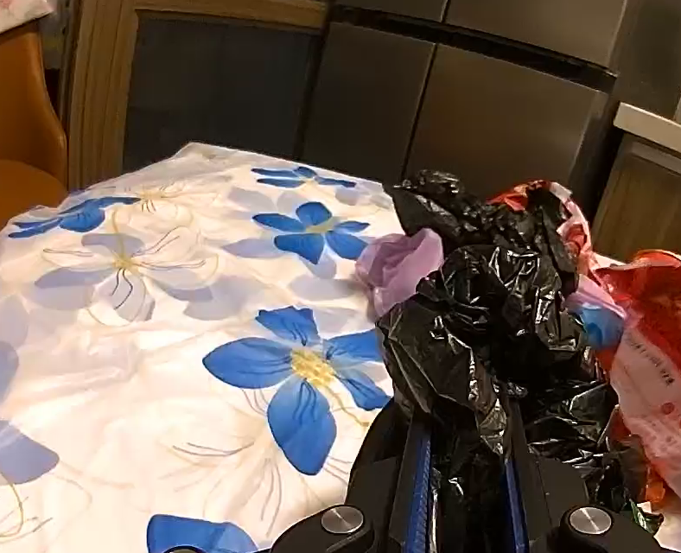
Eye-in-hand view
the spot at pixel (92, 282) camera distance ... 26.9 cm
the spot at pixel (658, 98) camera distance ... 103.0 cm
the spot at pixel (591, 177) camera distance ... 91.2 cm
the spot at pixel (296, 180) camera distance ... 50.2 cm
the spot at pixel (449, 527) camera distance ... 9.3 cm
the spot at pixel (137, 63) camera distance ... 100.3 cm
